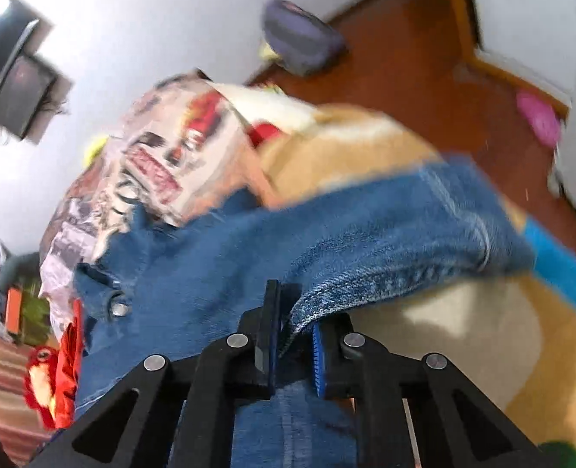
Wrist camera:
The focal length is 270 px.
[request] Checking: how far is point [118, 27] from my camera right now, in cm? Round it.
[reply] The depth is 78 cm.
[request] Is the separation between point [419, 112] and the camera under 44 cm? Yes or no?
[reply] No.
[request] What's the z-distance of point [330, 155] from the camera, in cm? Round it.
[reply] Roughly 24 cm.
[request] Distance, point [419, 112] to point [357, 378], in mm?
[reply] Around 956 mm.
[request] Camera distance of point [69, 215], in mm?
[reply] Approximately 609 mm.
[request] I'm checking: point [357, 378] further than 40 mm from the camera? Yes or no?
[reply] Yes.
